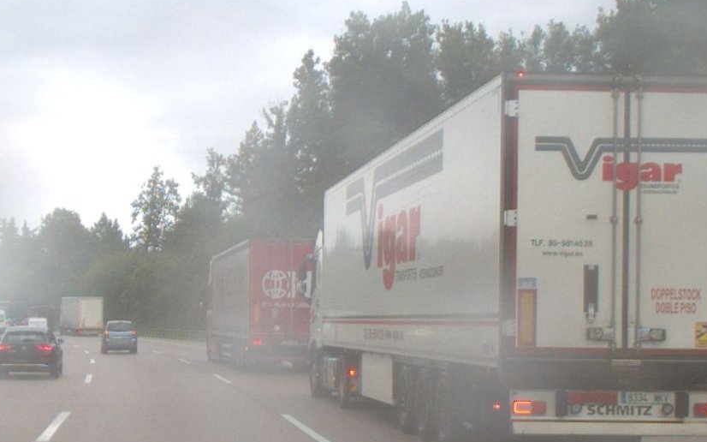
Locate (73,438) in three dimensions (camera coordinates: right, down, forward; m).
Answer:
(-3.79, 2.80, 18.34)

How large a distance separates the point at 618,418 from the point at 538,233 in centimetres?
193

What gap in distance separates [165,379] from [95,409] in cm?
1659

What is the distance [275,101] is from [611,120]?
27894 millimetres

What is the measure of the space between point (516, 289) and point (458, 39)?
240 centimetres

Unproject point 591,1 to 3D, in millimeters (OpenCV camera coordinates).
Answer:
(2265, -2010, 13876)

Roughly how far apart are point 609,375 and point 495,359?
1.20 meters

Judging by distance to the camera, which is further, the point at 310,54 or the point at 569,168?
the point at 310,54

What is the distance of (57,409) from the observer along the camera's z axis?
79.8 feet

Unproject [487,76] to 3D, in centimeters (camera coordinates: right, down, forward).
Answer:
(128, -133, 1381)

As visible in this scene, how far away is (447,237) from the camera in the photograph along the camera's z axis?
45.5 ft

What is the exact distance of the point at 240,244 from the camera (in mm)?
41330

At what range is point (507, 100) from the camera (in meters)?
13.9

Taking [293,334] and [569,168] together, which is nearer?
[569,168]

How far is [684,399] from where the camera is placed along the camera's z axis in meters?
16.2

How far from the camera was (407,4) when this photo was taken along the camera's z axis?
13.7m

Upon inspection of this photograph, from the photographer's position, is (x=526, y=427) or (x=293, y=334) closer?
(x=526, y=427)

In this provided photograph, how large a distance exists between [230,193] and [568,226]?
27.9 meters

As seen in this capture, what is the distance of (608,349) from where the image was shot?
45.4 feet

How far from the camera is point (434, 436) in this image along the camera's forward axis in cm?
1372

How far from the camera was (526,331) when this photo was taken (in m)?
13.8
